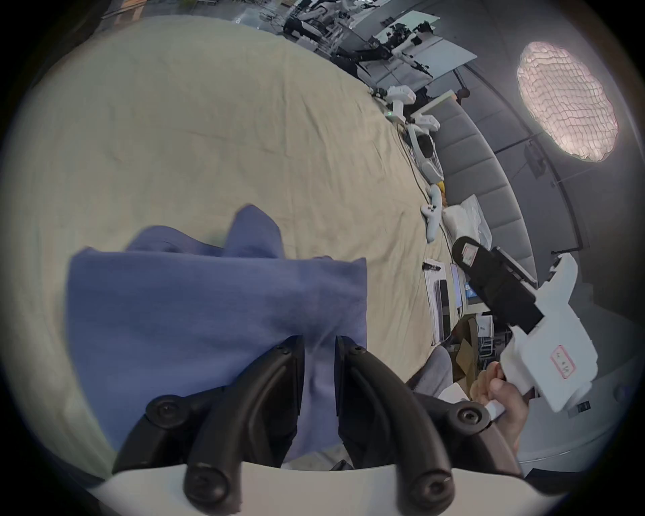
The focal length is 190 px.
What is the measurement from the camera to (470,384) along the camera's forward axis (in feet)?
3.020

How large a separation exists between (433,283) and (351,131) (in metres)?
0.414

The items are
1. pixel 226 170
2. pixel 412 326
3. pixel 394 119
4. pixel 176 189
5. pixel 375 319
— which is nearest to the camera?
pixel 176 189

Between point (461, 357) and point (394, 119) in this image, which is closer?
point (394, 119)

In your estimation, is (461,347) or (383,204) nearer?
(383,204)

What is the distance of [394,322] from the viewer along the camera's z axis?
0.283 m

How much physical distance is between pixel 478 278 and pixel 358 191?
231 millimetres

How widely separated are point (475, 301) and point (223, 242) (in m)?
0.903

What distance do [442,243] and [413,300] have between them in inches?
14.08

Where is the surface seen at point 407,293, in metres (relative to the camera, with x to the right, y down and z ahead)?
(0.159, 0.065, 0.331)

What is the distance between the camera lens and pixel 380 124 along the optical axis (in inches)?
21.22

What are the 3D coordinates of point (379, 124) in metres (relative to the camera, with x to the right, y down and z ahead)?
(0.196, -0.465, 0.535)

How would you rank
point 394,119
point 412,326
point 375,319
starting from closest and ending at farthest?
1. point 375,319
2. point 412,326
3. point 394,119

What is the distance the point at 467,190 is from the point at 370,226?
0.765 meters

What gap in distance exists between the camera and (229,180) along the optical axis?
17.2 cm

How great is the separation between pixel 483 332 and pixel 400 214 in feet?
6.914

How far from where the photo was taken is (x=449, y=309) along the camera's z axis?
0.482m

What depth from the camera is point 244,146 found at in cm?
19.2

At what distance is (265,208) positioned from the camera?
7.57 inches

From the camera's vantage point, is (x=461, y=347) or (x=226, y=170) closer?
(x=226, y=170)

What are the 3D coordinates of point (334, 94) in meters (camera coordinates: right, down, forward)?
(0.033, -0.458, 0.403)

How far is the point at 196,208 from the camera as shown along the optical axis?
0.478ft

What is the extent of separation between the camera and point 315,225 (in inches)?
9.04
